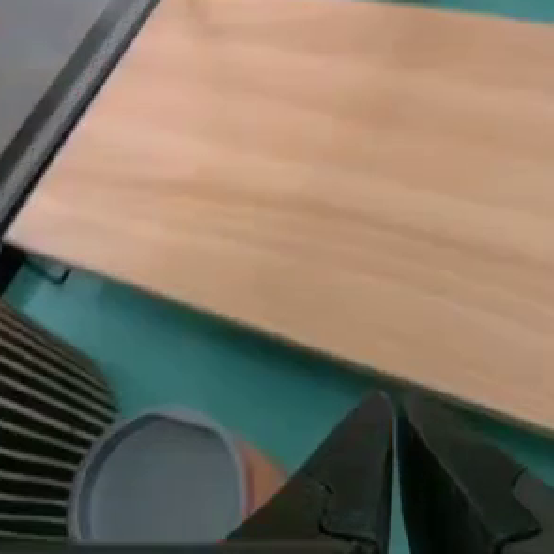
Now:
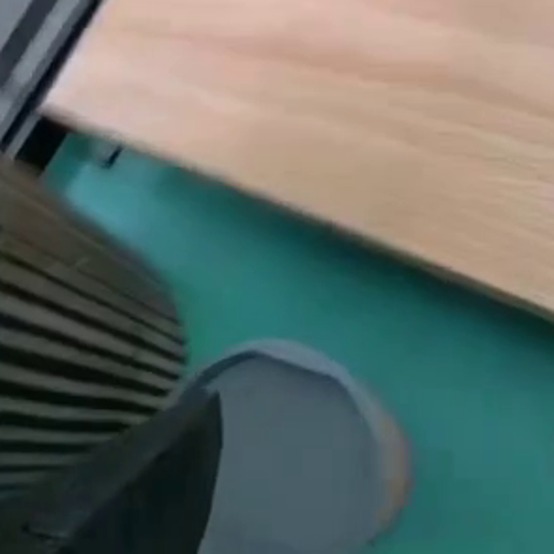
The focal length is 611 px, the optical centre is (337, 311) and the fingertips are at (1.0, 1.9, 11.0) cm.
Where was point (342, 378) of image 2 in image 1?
[217, 428]
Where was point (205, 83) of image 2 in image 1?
[129, 216]
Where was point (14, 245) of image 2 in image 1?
out of view
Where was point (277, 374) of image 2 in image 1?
[173, 432]
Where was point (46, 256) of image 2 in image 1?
out of view
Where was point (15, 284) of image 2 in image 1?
out of view
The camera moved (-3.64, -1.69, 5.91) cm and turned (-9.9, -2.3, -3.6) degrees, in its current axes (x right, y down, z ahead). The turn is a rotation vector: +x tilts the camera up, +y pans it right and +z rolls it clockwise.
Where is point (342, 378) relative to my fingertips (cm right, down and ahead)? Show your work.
In image 1: (217, 428)
Lens distortion: small
Without the rotation = (217, 428) rotated by (9.9, 2.3, 3.6) degrees = (240, 314)
Disparity in x = 240 - 342 = -102 px
Pixels from centre = 240 - 337 = -97 px
Depth = (focal length × move right - pixels from centre × move ahead) / disparity = (611 × (-3.64) - (-97) × 5.91) / (-102) = (-2224.04 - (-573.27)) / (-102) = -1650.77 / (-102) = 16.2 cm
Right of the camera = (x - centre x) × depth / focal length = (342 - 337) × 16.2 / 611 = 0.1 cm
Down from the camera = (y - centre y) × depth / focal length = (378 - 311) × 16.2 / 611 = 1.8 cm
From the fingertips = (right, down, depth) - fingertips = (0.1, 1.8, 16.2) - (1.0, 1.9, 11.0) = (-0.9, -0.1, 5.2) cm
Between the fingers? no
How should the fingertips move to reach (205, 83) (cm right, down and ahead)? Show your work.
In image 1: (129, 216)
Lens distortion: small
Without the rotation = (129, 216) rotated by (9.9, 2.3, 3.6) degrees = (157, 93)
Disparity in x = 157 - 205 = -48 px
Pixels from centre = 157 - 337 = -180 px
Depth = (focal length × move right - pixels from centre × move ahead) / disparity = (611 × (-3.64) - (-180) × 5.91) / (-48) = (-2224.04 - (-1063.8)) / (-48) = -1160.24 / (-48) = 24.2 cm
Right of the camera = (x - centre x) × depth / focal length = (205 - 337) × 24.2 / 611 = -5.2 cm
Down from the camera = (y - centre y) × depth / focal length = (83 - 311) × 24.2 / 611 = -9.0 cm
From the fingertips = (right, down, depth) - fingertips = (-5.2, -9.0, 24.2) - (1.0, 1.9, 11.0) = (-6.2, -10.9, 13.2) cm
Between the fingers? no
